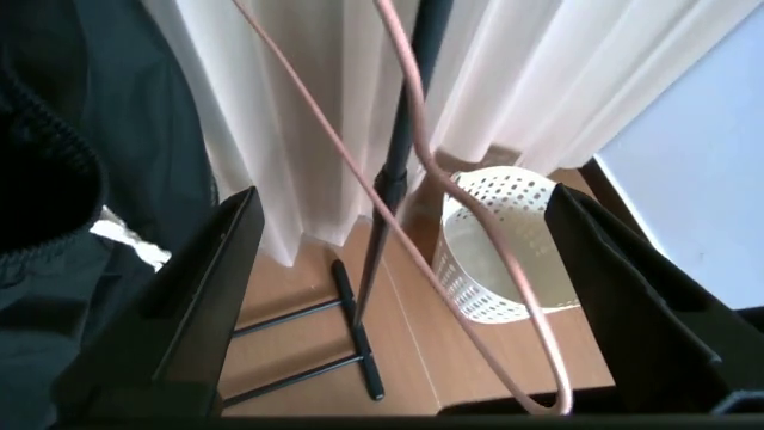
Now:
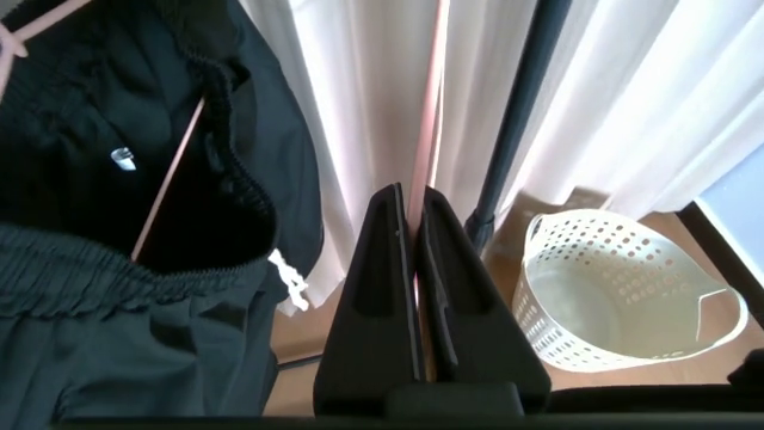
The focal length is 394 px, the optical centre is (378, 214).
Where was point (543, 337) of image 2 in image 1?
[462, 294]
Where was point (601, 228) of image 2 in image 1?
[514, 185]
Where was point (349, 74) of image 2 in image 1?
[232, 1]
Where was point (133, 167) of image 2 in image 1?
out of view
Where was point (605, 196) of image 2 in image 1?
[518, 153]
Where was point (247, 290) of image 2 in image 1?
[77, 278]
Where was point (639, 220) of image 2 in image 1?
[547, 176]
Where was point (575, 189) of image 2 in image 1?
[491, 147]
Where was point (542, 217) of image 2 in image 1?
[460, 176]
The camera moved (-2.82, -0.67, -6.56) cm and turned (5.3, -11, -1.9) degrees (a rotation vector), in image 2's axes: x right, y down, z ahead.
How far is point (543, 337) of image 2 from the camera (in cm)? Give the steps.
Match in image 1: (462, 294)
Lens distortion: small
Corrected for the turn = (462, 294) rotated by (-5.3, 11, 1.9) degrees = (545, 344)
Disparity in y = 344 - 337 = 7 px, too small to triangulate
Estimated depth ≈ 96.3 cm
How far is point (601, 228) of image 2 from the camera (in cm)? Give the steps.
Match in image 1: (514, 185)
Lens distortion: small
Corrected for the turn = (514, 185) rotated by (-5.3, 11, 1.9) degrees = (606, 227)
Disparity in x = 606 - 601 = 5 px, too small to triangulate
Estimated depth ≈ 105.7 cm
